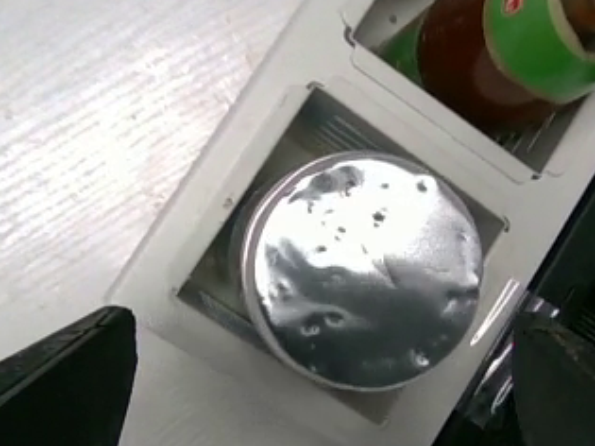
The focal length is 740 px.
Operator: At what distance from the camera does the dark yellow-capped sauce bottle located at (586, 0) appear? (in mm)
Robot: I'd say 163 millimeters.
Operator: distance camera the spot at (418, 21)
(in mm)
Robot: The spot at (418, 21) sits about 250 millimeters away.
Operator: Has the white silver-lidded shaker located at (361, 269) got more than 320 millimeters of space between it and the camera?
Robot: no
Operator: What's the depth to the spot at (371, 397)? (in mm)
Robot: I'd estimate 228 millimeters.
